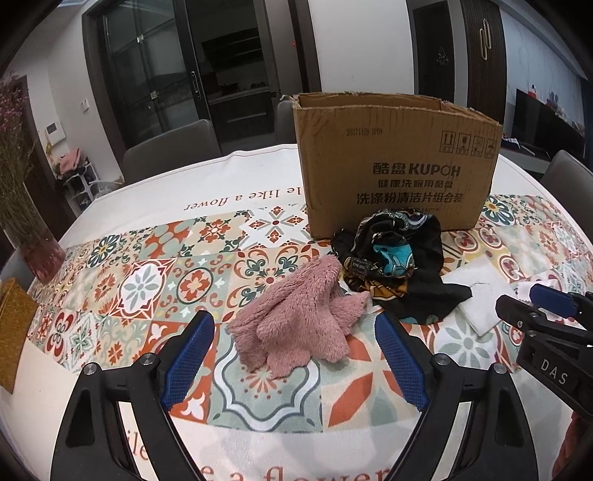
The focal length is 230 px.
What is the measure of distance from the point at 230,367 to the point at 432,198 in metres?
0.263

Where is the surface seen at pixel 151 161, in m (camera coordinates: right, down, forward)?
(-0.462, -0.292, 0.593)

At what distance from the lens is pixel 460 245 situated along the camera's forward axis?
0.749ft

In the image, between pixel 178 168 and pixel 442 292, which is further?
pixel 178 168

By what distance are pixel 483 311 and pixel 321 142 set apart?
224mm

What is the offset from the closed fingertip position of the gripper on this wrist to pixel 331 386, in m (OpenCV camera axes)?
(0.029, 0.069, 0.021)

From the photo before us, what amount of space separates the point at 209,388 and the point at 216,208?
28.3 cm

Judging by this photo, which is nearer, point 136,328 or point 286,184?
point 136,328

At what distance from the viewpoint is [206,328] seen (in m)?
0.104

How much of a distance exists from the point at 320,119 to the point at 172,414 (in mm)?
284

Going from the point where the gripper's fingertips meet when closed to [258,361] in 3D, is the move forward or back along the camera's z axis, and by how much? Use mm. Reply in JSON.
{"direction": "forward", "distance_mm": 36}

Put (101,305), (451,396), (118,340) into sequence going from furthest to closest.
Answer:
(101,305)
(118,340)
(451,396)

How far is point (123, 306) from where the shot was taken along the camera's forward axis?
233 millimetres

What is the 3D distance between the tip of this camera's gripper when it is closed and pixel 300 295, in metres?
0.031

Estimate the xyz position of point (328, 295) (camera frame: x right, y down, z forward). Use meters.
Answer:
(0.026, 0.033, 0.167)

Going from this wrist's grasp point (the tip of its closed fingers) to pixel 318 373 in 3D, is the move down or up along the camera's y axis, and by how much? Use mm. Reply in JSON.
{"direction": "down", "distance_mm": 61}

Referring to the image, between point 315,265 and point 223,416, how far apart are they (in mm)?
147

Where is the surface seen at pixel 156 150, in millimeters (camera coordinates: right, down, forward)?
(-437, -326, 580)

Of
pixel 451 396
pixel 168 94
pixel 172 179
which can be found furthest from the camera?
pixel 168 94

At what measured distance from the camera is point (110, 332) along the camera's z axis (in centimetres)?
20.5

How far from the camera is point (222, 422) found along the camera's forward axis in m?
0.136

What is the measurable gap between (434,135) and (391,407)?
9.23 inches

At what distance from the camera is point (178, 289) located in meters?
0.245

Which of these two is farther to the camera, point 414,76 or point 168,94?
point 414,76

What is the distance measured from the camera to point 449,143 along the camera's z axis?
0.165m

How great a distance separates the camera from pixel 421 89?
234.2cm

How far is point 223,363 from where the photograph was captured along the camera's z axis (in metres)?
0.175
